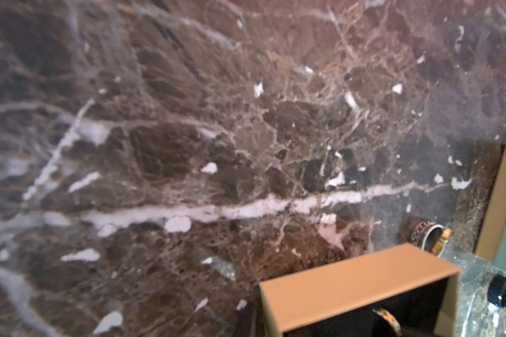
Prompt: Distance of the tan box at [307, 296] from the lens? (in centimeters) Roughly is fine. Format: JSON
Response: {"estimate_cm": 8}

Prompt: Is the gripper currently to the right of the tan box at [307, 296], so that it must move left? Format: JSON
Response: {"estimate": false}

